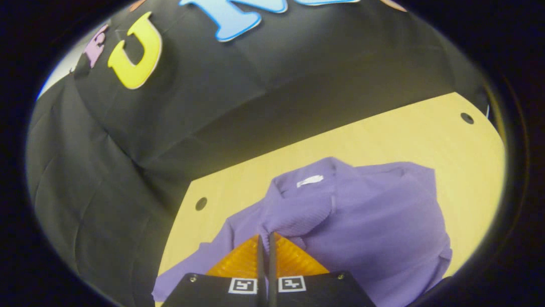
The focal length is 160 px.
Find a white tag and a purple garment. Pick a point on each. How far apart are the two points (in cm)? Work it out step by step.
White tag: pixel (310, 180), depth: about 33.2 cm
Purple garment: pixel (375, 231), depth: about 17.2 cm
Offset across the image: about 9.3 cm
Depth offset = 33.2 - 17.2 = 16.0 cm
Distance = sqrt(offset across the image^2 + depth offset^2) = sqrt(9.3^2 + 16.0^2) = 18.5 cm
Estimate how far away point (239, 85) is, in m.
0.349
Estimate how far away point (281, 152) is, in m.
0.481
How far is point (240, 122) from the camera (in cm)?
44.0
